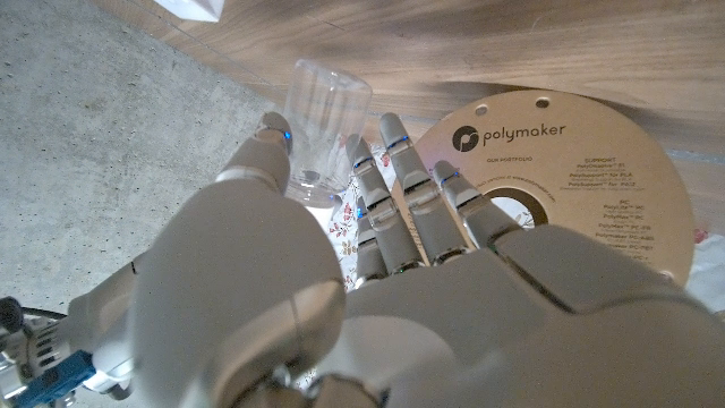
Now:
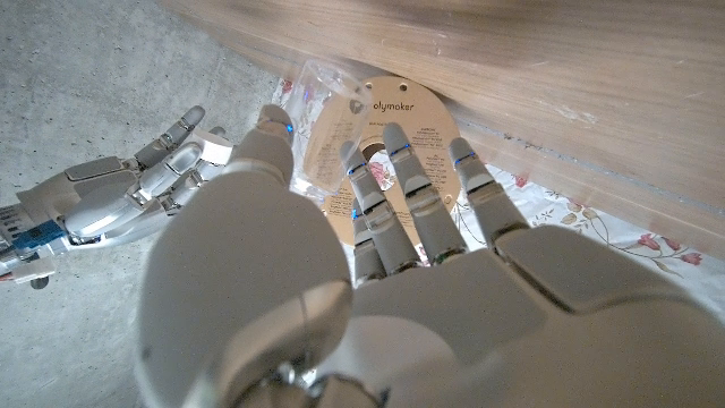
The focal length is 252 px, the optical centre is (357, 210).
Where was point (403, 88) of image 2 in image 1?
[543, 105]
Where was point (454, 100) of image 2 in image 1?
[651, 109]
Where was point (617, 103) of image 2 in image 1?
out of view
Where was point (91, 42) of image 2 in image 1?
[177, 119]
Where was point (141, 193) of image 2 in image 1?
hidden
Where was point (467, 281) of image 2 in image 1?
on the gripper
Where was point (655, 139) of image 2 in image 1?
out of view
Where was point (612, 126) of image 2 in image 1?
out of view
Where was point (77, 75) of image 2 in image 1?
[163, 148]
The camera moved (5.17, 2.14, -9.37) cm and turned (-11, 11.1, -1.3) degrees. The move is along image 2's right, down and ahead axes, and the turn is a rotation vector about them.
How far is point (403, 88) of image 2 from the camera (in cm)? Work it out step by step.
Match in image 1: (543, 105)
Lens distortion: small, but non-square pixels can throw off triangulation
Depth ≈ 29.7 cm
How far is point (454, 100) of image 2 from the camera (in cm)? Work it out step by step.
Match in image 1: (651, 109)
Lens distortion: small, but non-square pixels can throw off triangulation
Depth ≈ 28.3 cm
